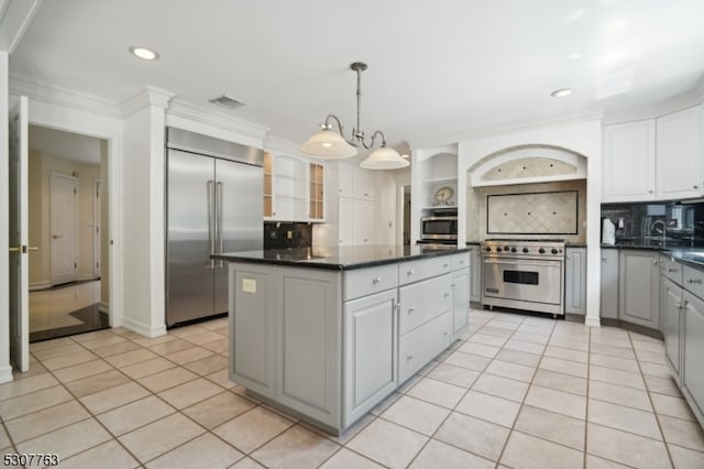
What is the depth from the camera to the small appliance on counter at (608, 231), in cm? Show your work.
Edges: (609, 217), (608, 245)
Actual span parallel to the image plane ≈ 32.0 cm
Span in the image = √((609 - 608)² + (245 - 217)²) = 28 px
Focal length ≈ 340 px
Depth = focal length × actual span / span in the image = 340 × 32.0 / 28 = 388.6 cm
